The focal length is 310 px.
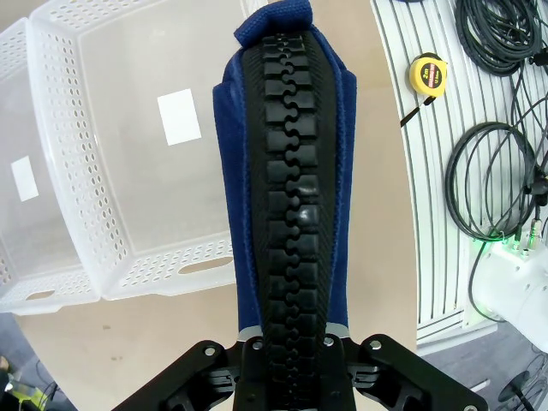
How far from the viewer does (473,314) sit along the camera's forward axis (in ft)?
1.795

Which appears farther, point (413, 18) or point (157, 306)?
point (413, 18)

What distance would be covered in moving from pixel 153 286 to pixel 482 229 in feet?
1.856

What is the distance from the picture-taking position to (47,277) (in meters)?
0.314

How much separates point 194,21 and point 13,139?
0.260 metres

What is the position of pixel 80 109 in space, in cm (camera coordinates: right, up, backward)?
(-19.7, 10.3, -26.4)

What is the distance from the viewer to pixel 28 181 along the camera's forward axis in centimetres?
29.1

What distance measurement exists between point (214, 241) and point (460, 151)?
422 mm

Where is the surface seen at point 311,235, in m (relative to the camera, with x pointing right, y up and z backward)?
(0.010, -0.007, -0.079)

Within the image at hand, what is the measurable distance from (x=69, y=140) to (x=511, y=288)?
676 mm

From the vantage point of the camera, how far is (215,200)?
12.28 inches

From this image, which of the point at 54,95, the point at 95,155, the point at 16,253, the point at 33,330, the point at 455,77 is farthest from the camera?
the point at 455,77

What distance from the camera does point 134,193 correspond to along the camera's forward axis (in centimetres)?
30.5

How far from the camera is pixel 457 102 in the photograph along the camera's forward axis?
1.449ft

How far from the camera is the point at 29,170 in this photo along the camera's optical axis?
0.288 m

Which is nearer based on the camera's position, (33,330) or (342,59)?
(342,59)

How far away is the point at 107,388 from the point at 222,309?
26.3 cm

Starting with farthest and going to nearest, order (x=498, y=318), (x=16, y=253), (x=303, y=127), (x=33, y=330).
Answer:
(x=498, y=318), (x=33, y=330), (x=16, y=253), (x=303, y=127)

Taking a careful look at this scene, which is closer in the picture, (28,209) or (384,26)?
(28,209)

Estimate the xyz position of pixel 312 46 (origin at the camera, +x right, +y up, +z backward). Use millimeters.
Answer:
(12, 48, -82)

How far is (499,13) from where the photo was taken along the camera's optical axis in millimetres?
385

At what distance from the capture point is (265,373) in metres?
0.092

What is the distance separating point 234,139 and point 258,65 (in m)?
0.057
